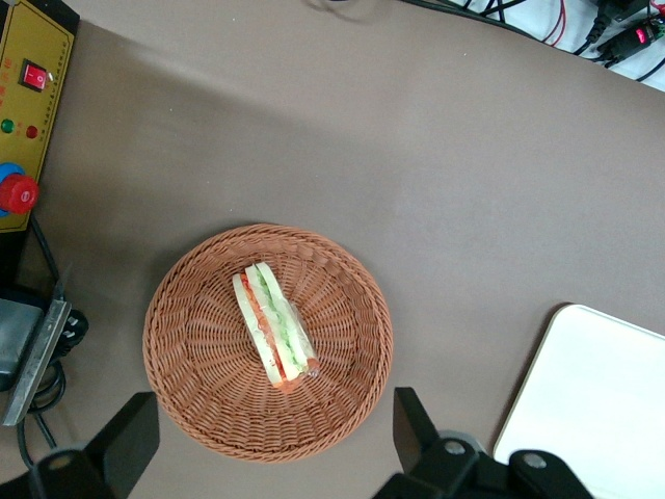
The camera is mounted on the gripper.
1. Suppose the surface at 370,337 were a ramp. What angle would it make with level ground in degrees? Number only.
62
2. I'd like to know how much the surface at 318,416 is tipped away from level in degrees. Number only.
52
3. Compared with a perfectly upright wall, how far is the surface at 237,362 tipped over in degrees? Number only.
85
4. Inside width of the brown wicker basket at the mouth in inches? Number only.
11
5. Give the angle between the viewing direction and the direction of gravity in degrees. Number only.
7
